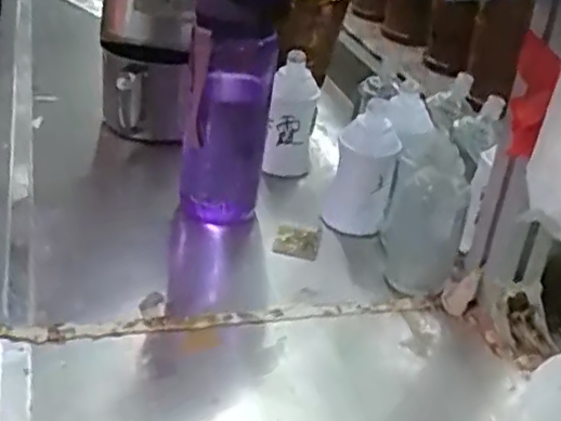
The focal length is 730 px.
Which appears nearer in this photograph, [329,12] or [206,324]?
[206,324]

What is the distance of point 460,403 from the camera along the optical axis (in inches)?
23.74

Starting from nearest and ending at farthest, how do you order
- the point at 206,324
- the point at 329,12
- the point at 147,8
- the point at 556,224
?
1. the point at 556,224
2. the point at 206,324
3. the point at 147,8
4. the point at 329,12

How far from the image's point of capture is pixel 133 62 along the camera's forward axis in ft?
2.208

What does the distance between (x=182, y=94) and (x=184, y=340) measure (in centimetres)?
26.2

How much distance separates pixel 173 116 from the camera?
2.334 ft

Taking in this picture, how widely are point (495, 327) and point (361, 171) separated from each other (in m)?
0.166

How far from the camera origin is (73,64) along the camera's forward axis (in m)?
0.897

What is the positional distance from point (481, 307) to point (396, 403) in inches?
4.46

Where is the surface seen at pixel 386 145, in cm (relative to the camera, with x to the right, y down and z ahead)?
(8.8, -5.4, 61.4)

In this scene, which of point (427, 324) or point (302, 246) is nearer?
point (427, 324)

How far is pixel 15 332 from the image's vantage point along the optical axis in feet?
1.565

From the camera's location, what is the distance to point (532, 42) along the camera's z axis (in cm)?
48.8

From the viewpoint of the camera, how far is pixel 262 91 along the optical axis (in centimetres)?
58.0

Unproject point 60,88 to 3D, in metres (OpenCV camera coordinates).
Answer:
(-0.286, -0.159, 0.929)

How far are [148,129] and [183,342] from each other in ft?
0.883

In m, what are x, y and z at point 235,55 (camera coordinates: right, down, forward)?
(-0.034, -0.117, 0.546)

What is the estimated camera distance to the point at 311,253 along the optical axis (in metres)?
0.612

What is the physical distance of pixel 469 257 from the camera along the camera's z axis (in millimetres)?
584

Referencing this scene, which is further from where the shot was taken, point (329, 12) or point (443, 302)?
point (329, 12)

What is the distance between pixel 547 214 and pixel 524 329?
0.727 feet

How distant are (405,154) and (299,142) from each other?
12.9cm

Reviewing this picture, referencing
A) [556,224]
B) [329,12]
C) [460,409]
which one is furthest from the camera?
[329,12]
